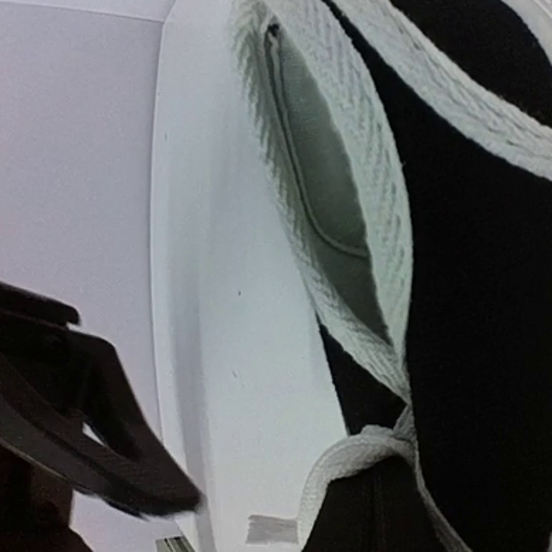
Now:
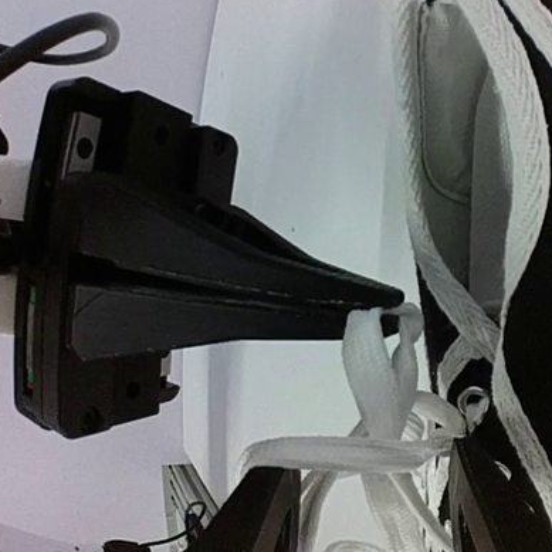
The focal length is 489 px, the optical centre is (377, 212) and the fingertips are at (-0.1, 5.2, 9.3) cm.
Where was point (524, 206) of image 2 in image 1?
[386, 277]
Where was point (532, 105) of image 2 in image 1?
[380, 141]
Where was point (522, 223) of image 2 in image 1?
[388, 297]
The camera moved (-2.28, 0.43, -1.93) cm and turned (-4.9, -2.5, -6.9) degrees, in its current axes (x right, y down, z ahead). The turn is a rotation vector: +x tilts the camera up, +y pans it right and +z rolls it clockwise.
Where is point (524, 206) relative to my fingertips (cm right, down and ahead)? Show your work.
In image 1: (386, 277)
Lens distortion: small
Without the rotation = (386, 277) rotated by (4.9, 2.5, 6.9) degrees = (402, 237)
Disparity in x = 402 − 524 = -122 px
Pixels from centre = 402 − 377 = 25 px
Depth = (focal length × move right − pixels from centre × move ahead) ÷ disparity = (489 × (-2.28) − 25 × (-1.93)) ÷ (-122) = (-1114.92 − (-48.25)) ÷ (-122) = -1066.67 ÷ (-122) = 8.7 cm
Right of the camera = (x − centre x) × depth ÷ focal length = (524 − 377) × 8.7 ÷ 489 = 2.6 cm
Down from the camera = (y − centre y) × depth ÷ focal length = (206 − 212) × 8.7 ÷ 489 = -0.1 cm
From the fingertips = (right, down, depth) − fingertips = (2.6, -0.1, 8.7) − (-0.1, 5.2, 9.3) = (2.7, -5.3, -0.6) cm
Would closing now pinch that exact spot? no
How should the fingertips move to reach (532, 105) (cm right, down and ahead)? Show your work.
In image 1: (380, 141)
Lens distortion: small
Without the rotation = (380, 141) rotated by (4.9, 2.5, 6.9) degrees = (413, 100)
Disparity in x = 413 − 532 = -119 px
Pixels from centre = 413 − 377 = 36 px
Depth = (focal length × move right − pixels from centre × move ahead) ÷ disparity = (489 × (-2.28) − 36 × (-1.93)) ÷ (-119) = (-1114.92 − (-69.48)) ÷ (-119) = -1045.44 ÷ (-119) = 8.8 cm
Right of the camera ≈ 2.9 cm
Down from the camera ≈ -2.0 cm
From the fingertips = (right, down, depth) − fingertips = (2.9, -2.0, 8.8) − (-0.1, 5.2, 9.3) = (3.0, -7.2, -0.5) cm
Would closing now pinch that exact spot? no
